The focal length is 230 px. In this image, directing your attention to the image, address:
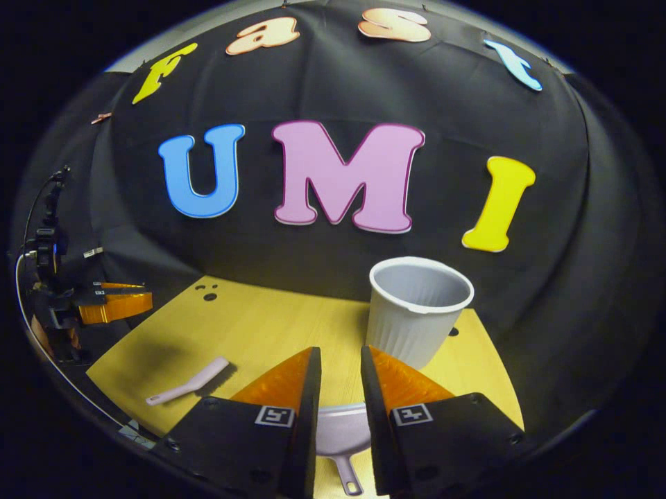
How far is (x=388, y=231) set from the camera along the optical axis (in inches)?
21.24

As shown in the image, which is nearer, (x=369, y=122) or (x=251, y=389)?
(x=251, y=389)

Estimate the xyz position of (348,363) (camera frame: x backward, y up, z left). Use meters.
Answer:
(-0.450, -0.299, -0.035)

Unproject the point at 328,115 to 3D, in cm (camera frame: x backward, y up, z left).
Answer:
(-42.1, 34.8, 1.2)

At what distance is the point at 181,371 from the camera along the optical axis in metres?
0.354

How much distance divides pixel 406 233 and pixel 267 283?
0.482m

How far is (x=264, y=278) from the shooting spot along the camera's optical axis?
2.335 ft

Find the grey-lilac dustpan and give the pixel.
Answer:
(340, 433)

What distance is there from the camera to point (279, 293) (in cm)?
73.6

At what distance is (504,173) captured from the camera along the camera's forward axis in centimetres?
39.1

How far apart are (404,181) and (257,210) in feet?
1.287

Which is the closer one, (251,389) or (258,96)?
(251,389)

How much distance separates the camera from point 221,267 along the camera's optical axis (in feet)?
2.395

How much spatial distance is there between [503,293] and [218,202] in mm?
947

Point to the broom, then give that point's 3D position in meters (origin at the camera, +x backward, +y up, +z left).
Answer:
(209, 373), at (-0.324, -0.277, 0.248)

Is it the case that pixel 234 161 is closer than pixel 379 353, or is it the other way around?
pixel 379 353

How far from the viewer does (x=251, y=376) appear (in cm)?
38.6

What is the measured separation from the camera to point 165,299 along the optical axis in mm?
626

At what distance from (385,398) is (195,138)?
0.749 m

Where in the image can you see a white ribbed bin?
[417, 305]
